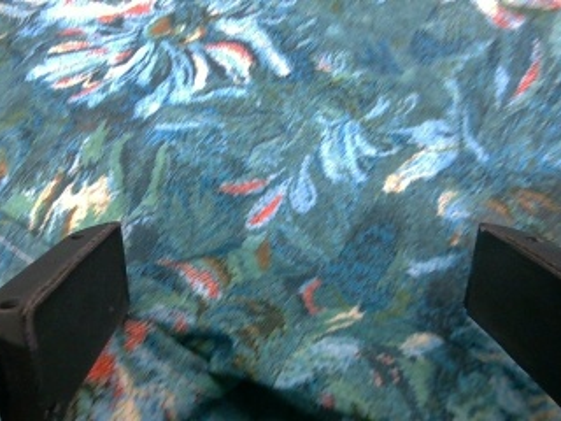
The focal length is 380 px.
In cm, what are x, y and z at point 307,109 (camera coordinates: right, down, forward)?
(1.1, -4.0, 15.1)

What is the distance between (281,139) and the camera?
0.14 m

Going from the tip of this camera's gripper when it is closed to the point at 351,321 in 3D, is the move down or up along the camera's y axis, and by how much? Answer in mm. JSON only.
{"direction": "down", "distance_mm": 26}

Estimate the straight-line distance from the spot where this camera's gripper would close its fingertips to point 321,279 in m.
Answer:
0.02

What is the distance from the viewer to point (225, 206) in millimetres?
132

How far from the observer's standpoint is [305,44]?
0.17 m

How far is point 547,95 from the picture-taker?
0.15 meters

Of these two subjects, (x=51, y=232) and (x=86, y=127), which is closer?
(x=51, y=232)

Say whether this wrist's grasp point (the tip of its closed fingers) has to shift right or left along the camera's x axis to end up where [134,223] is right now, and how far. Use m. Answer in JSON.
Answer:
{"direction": "left", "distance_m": 0.053}

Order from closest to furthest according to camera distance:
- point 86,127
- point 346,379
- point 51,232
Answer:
point 346,379 < point 51,232 < point 86,127

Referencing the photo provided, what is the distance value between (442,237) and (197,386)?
0.09 m

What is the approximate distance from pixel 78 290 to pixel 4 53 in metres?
0.16

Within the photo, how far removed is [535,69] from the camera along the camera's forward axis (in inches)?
6.23

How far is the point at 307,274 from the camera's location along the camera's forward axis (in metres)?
0.12

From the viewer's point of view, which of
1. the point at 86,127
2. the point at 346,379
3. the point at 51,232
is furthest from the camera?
the point at 86,127

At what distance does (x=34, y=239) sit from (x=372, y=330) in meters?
0.12

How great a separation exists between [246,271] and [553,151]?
0.12 meters

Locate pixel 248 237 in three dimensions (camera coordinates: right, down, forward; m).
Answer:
(-0.011, 0.009, 0.126)

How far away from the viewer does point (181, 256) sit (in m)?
0.12

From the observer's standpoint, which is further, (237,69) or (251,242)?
(237,69)

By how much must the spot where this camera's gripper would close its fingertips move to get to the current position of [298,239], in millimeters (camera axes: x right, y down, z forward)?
(3, 3, 13)

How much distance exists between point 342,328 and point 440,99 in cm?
9.8

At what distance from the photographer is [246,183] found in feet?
0.45

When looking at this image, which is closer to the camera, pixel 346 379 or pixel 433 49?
pixel 346 379

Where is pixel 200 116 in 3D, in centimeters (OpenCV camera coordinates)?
(-3.2, -3.8, 15.1)

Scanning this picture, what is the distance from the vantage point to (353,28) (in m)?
0.17

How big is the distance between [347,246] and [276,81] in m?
0.08
